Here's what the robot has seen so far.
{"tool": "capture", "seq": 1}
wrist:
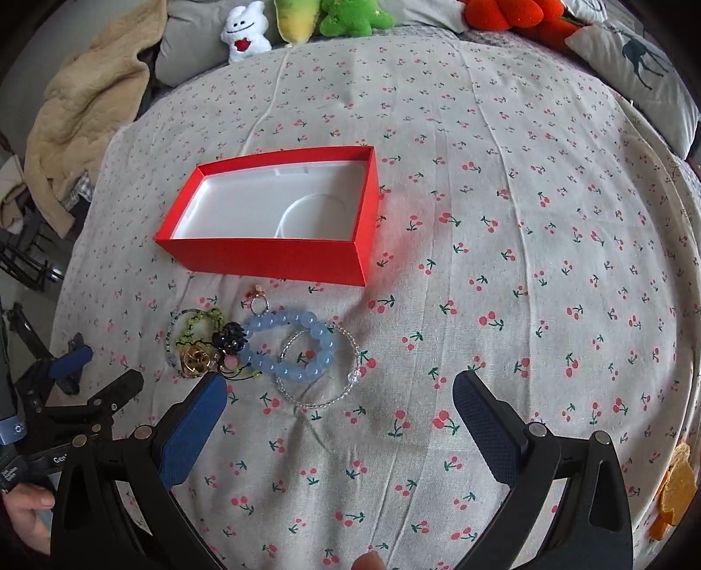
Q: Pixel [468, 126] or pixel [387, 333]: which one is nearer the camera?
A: pixel [387, 333]
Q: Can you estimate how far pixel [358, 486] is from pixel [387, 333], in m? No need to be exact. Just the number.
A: 0.10
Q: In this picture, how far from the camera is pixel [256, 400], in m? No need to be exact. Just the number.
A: 0.18
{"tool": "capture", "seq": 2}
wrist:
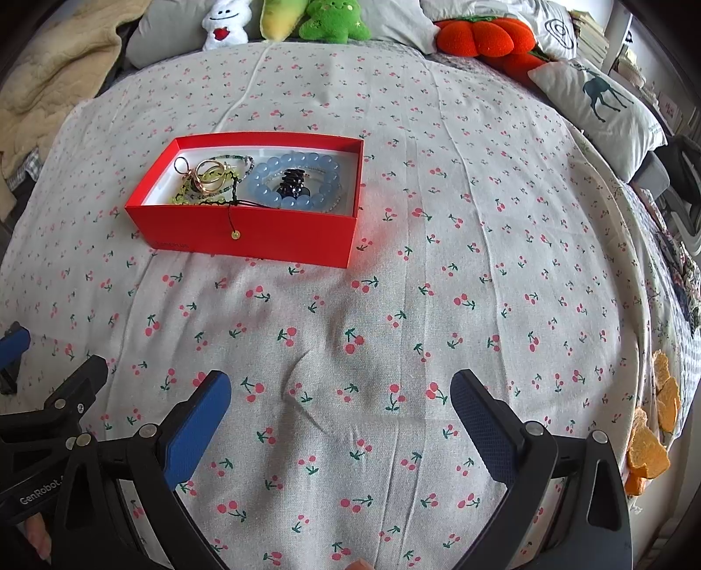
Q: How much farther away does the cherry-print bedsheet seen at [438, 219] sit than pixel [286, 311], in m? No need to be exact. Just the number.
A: 0.04
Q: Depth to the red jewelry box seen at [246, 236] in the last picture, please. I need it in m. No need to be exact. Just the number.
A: 0.18
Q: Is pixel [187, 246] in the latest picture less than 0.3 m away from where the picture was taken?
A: Yes
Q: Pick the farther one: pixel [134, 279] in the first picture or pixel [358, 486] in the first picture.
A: pixel [134, 279] in the first picture
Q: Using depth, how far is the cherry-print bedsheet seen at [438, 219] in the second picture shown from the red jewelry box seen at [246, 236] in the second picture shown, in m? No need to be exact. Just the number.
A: 0.16
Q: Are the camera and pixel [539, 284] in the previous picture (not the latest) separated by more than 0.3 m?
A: No
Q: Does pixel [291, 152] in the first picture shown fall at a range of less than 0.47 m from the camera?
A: Yes
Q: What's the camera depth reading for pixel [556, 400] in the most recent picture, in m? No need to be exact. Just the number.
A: 0.16
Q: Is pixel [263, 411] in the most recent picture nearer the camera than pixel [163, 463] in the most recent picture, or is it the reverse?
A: pixel [163, 463] in the most recent picture
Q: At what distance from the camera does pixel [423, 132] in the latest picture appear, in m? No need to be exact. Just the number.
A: 0.29
